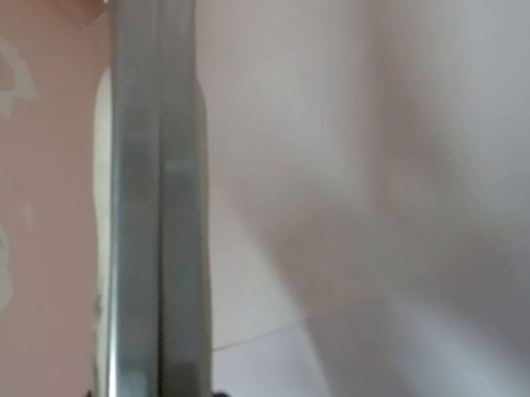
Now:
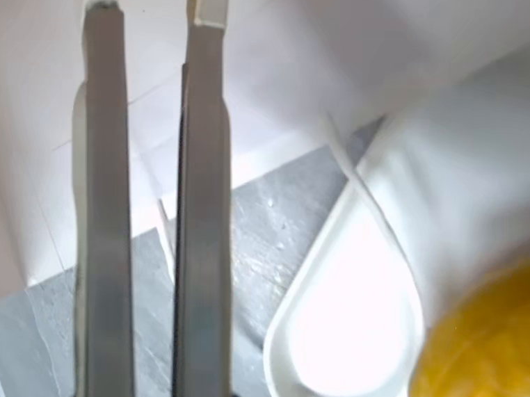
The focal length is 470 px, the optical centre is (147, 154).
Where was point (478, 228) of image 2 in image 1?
out of view
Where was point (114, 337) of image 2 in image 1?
moved
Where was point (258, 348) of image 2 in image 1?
out of view
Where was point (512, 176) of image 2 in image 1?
out of view
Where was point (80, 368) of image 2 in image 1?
moved
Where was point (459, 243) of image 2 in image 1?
out of view
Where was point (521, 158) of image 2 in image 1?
out of view
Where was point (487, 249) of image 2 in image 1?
out of view
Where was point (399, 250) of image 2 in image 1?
out of view
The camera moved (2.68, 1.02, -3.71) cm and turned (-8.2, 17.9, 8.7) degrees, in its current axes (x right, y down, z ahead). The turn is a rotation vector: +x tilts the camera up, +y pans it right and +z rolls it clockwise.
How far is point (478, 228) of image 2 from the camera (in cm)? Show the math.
Match in image 1: out of view, so can't triangulate
Estimated depth ~ 15.2 cm
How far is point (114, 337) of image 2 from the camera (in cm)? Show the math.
Match in image 1: it moved, so can't triangulate
Estimated depth ~ 7.7 cm
